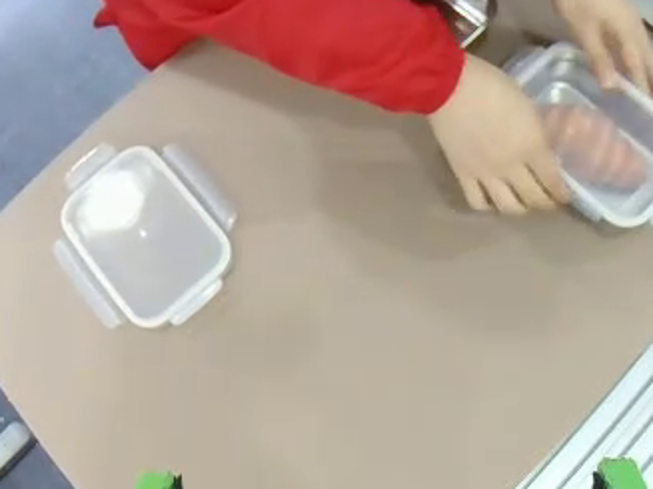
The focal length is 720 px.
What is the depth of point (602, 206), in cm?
66.5
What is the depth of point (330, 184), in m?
0.74
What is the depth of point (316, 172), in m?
0.74
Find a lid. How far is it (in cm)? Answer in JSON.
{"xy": [140, 232], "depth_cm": 72.8}
